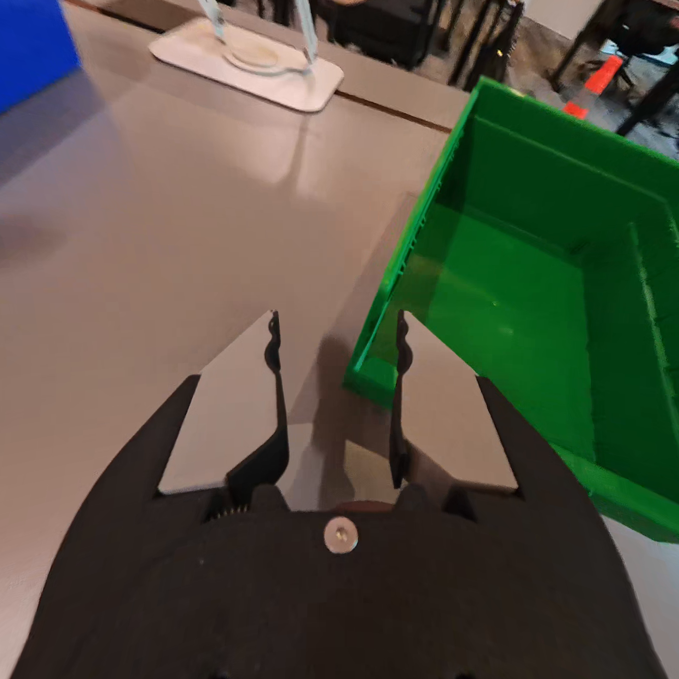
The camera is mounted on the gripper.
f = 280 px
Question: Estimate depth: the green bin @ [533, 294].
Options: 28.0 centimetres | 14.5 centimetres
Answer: 28.0 centimetres

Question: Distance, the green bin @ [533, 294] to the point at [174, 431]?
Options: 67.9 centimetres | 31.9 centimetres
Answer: 31.9 centimetres

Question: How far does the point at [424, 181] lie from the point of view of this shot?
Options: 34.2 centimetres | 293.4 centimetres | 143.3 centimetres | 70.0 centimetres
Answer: 34.2 centimetres

